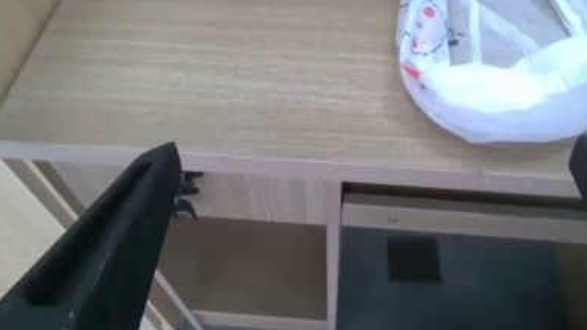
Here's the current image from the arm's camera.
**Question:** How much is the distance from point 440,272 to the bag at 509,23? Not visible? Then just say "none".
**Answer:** 28.4 inches

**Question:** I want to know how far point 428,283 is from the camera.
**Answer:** 43.3 inches

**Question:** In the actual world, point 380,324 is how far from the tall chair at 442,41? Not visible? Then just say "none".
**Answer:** none

